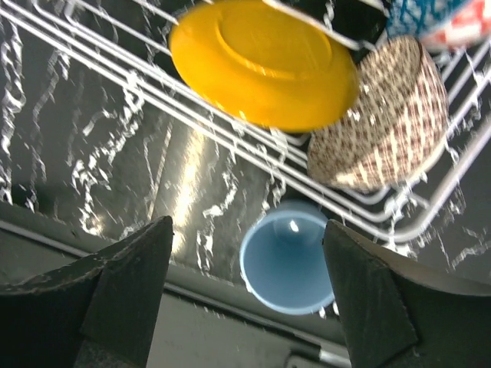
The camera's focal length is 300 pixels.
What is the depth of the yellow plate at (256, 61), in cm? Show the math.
True size ~ 13.6 cm
Edges: (179, 24), (348, 108)
Size in the image = sqrt((348 - 179)**2 + (108 - 24)**2) = 189 px
Distance from the camera = focal length * true size / size in the image = 300 * 13.6 / 189 = 21.6 cm
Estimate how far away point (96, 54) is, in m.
0.337
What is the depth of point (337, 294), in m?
0.126
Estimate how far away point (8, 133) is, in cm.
37.4
